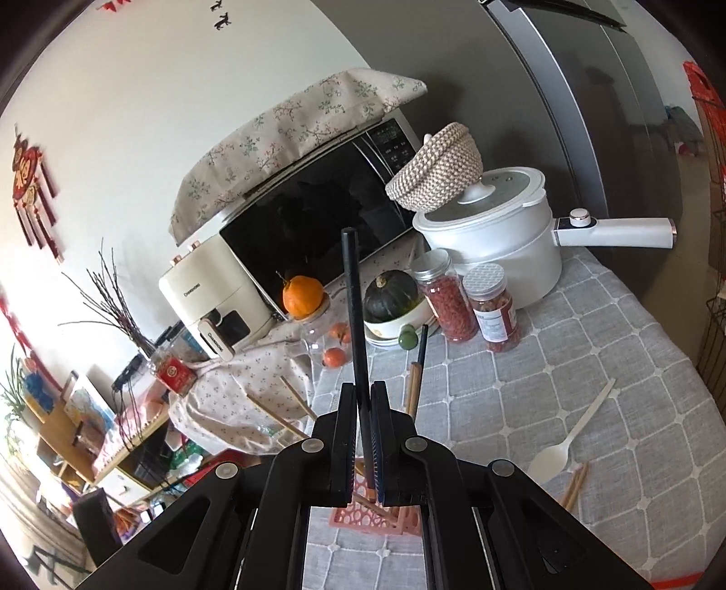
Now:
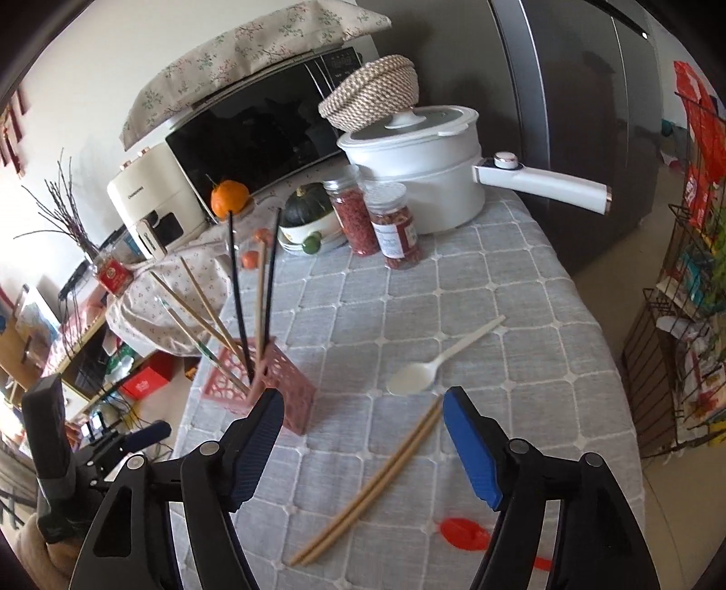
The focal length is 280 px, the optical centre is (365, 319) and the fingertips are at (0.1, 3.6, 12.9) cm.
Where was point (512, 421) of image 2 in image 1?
[641, 476]
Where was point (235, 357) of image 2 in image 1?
[359, 476]
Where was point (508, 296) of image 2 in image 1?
[612, 356]
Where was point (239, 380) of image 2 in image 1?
[372, 502]
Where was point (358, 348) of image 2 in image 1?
[482, 442]
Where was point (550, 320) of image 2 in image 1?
[651, 369]
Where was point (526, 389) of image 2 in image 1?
[647, 442]
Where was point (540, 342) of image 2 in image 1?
[648, 394]
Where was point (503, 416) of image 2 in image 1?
[632, 473]
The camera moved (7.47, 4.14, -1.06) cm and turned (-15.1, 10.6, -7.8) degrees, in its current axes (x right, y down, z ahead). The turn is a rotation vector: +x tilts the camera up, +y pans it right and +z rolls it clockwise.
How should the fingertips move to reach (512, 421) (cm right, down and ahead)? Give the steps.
Same point in image 1: (641, 476)
Lens distortion: too large to triangulate
Depth by eye ~ 22.7 cm
Right of the camera ~ 14.1 cm
Down from the camera ~ 9.8 cm
Offset = (right, down, depth) - fingertips = (14.1, 9.8, 22.7) - (0.1, 3.6, 12.9) = (14.0, 6.2, 9.8) cm
Between the fingers? no
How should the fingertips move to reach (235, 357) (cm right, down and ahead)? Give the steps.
Same point in image 1: (359, 476)
Lens distortion: too large to triangulate
Depth by eye ~ 29.0 cm
Right of the camera ~ -14.6 cm
Down from the camera ~ 4.3 cm
Offset = (right, down, depth) - fingertips = (-14.6, 4.3, 29.0) - (0.1, 3.6, 12.9) = (-14.7, 0.7, 16.1) cm
Between the fingers? no
